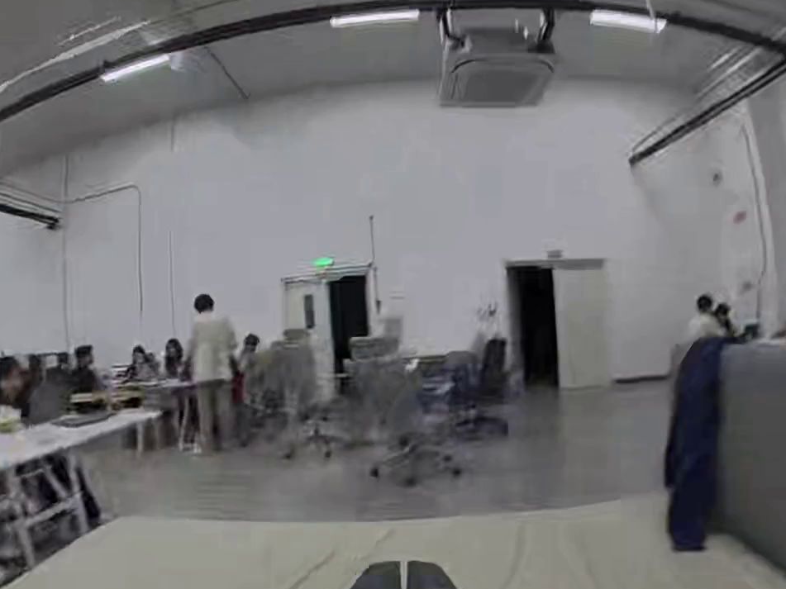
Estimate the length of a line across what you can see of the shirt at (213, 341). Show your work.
Actual size: about 72.9 cm
Edge pixels: (213, 311), (213, 380)
Size in pixels = 380 - 311 = 69 px
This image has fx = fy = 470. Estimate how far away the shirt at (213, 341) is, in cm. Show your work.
Depth = focal length * actual size / size in pixels = 470 * 72.9 / 69 = 496.6 cm
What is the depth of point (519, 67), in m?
3.46
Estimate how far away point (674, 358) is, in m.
1.36
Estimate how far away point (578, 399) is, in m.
6.38
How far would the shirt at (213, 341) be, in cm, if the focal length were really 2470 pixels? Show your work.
Depth = focal length * actual size / size in pixels = 2470 * 72.9 / 69 = 2609.6 cm
